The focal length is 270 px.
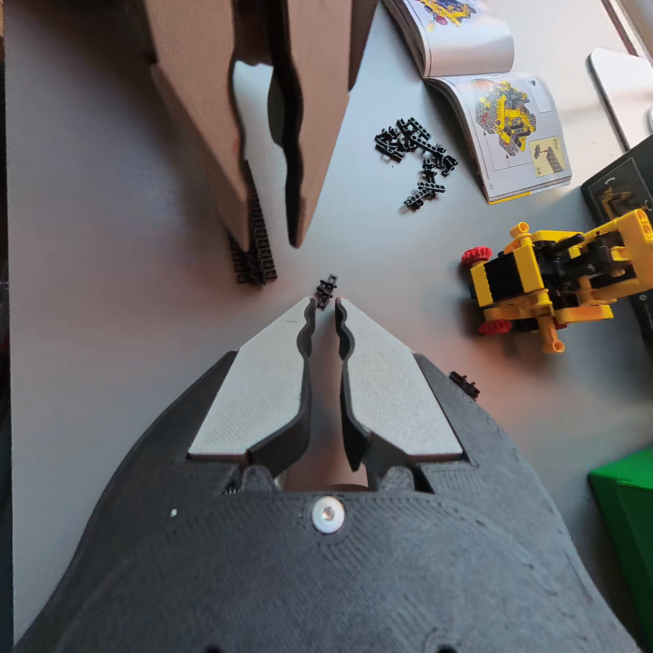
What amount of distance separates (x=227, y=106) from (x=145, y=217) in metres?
0.081

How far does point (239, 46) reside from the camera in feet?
0.421

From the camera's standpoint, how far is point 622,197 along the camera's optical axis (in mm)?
213

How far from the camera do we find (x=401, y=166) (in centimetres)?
19.6

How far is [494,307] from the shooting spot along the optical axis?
170mm

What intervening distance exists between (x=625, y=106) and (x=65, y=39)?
48.6cm

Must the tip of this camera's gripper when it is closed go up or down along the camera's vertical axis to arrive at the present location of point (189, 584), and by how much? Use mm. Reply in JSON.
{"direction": "down", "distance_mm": 53}

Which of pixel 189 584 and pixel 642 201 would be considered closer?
pixel 189 584

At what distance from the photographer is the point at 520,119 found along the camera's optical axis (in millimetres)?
220

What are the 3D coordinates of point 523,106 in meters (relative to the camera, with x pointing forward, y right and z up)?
(0.221, 0.159, 0.177)

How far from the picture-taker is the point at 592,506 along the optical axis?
0.550 feet

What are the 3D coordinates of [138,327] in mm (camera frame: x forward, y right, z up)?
(131, -89, 0)

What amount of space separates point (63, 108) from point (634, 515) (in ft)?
1.185

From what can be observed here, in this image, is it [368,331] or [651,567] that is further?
[651,567]

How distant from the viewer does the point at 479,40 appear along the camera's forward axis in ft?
0.760

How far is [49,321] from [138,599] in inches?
5.24

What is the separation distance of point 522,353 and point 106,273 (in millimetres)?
247

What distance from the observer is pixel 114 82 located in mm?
156

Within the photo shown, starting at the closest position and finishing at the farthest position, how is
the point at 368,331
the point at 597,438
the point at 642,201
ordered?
the point at 368,331 < the point at 597,438 < the point at 642,201

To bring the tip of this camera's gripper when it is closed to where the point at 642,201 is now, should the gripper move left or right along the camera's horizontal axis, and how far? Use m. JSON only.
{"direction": "right", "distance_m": 0.234}

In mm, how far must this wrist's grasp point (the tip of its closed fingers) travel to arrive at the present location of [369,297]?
29

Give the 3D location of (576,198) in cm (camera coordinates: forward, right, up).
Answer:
(23.6, 21.6, 11.0)

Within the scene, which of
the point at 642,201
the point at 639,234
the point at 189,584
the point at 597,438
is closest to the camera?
the point at 189,584

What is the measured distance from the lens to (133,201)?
144 mm

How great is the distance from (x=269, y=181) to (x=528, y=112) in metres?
0.222

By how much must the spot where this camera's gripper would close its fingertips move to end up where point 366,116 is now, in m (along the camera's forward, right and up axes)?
(0.046, 0.030, 0.139)

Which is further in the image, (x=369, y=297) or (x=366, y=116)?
(x=366, y=116)
